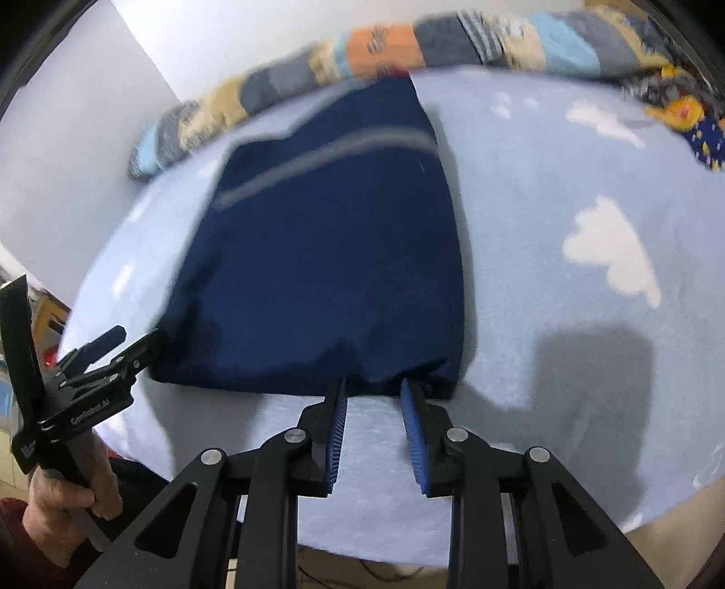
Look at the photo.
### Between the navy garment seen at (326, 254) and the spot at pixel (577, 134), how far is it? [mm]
The actual distance between the spot at pixel (577, 134) and the navy garment seen at (326, 254) is close to 322 mm.

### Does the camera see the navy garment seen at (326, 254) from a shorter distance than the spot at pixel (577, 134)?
yes

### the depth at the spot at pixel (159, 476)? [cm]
Along the camera's viewing axis, the spot at pixel (159, 476) is 17.4 cm out.

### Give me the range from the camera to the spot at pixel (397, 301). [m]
The spot at pixel (397, 301) is at a depth of 0.136 m.

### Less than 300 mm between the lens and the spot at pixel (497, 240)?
yes

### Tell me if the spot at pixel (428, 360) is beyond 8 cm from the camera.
yes

